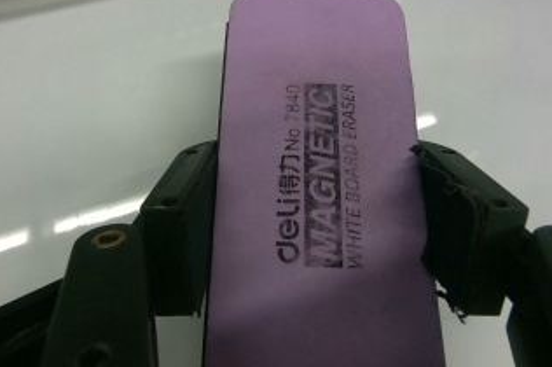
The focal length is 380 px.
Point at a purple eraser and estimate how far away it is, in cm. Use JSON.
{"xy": [322, 301], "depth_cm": 7.5}
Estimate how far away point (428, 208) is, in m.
0.082
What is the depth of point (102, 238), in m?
0.062
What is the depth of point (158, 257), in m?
0.068
